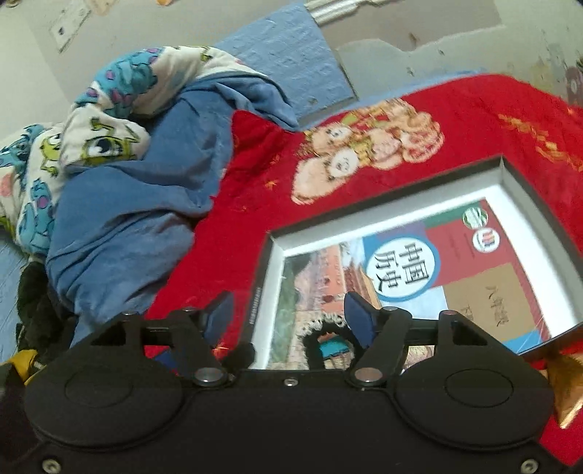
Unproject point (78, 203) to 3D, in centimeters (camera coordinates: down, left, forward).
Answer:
(-5.3, 43.7, 43.7)

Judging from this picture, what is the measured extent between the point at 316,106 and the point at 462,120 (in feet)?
1.94

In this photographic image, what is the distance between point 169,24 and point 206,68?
0.36m

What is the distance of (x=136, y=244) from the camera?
1.421 feet

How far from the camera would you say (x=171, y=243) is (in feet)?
1.58

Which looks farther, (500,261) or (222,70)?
(222,70)

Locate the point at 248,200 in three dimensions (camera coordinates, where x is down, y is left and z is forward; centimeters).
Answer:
(-5.9, 8.3, 54.5)

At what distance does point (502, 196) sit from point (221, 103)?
0.64 metres

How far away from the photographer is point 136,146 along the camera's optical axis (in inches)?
20.84

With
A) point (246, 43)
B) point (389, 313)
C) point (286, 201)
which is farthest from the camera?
point (246, 43)

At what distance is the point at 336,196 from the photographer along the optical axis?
415mm

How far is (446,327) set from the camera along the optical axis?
0.07 metres

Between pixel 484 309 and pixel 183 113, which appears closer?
pixel 484 309

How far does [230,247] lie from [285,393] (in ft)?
1.34

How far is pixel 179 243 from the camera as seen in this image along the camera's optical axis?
1.626ft

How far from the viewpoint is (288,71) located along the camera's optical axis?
814mm

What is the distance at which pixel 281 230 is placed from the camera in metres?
0.35

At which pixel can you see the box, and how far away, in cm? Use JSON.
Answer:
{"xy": [383, 204], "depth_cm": 30.4}
